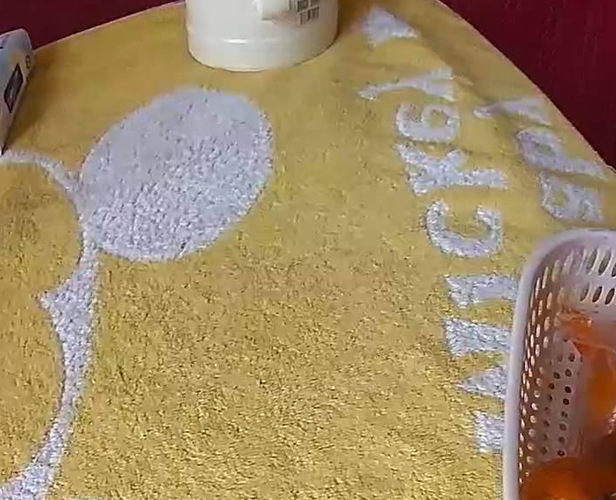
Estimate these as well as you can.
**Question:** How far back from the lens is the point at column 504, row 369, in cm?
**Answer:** About 24.8cm

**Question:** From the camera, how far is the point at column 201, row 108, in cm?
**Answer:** About 37.6cm

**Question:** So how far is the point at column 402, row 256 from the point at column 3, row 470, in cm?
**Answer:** About 24.4cm

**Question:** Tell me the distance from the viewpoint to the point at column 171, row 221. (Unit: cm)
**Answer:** About 31.4cm

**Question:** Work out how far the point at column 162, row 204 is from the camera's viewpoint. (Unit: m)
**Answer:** About 0.321m

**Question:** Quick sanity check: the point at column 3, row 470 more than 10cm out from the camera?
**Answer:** Yes

